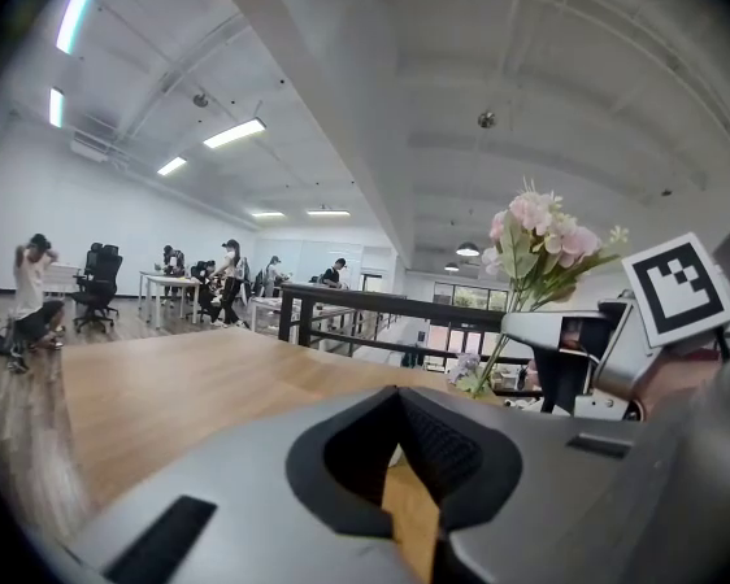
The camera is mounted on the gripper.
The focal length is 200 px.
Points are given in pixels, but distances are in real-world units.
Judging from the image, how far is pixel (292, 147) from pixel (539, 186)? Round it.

486 cm

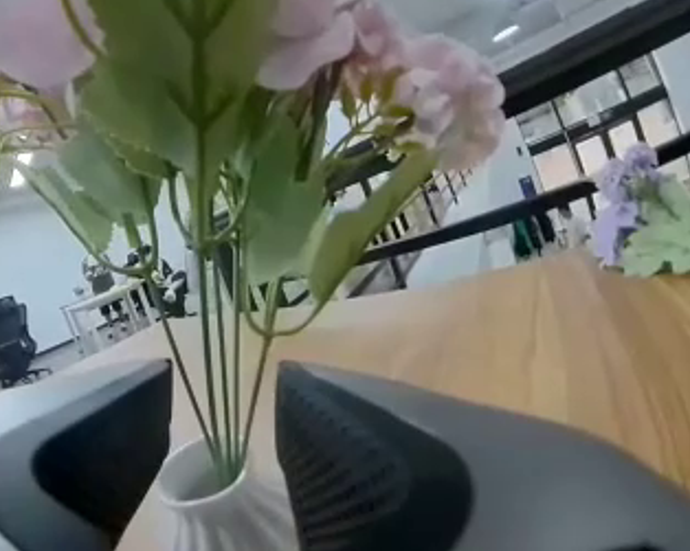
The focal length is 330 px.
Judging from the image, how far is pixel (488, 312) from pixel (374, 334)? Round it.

15 cm

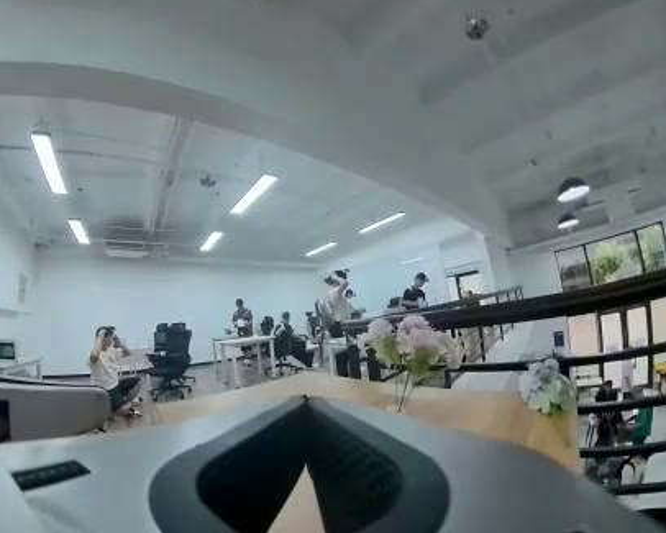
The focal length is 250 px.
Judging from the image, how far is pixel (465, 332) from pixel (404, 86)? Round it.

317 cm

